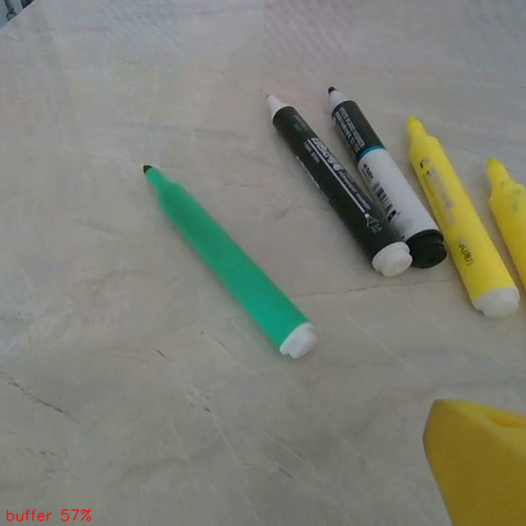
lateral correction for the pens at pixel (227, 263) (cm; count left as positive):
-0.9
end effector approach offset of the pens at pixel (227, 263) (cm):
8.9
